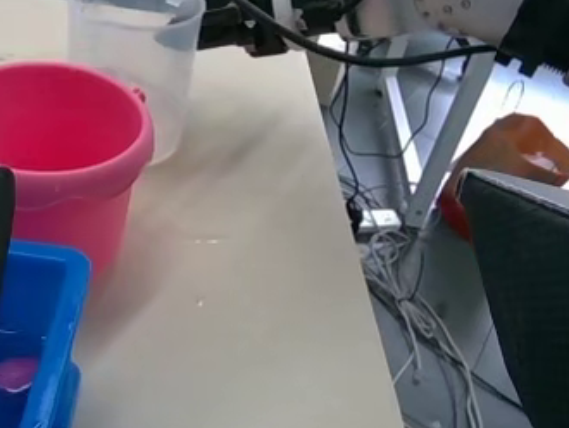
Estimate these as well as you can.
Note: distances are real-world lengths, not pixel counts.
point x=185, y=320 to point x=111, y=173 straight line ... 4.2 inches
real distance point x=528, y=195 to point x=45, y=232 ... 10.2 inches
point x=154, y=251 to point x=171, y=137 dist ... 3.9 inches
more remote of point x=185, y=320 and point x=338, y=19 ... point x=338, y=19
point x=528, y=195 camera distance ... 3.5 inches
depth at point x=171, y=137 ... 18.7 inches
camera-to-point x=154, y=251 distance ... 16.1 inches
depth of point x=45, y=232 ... 12.1 inches
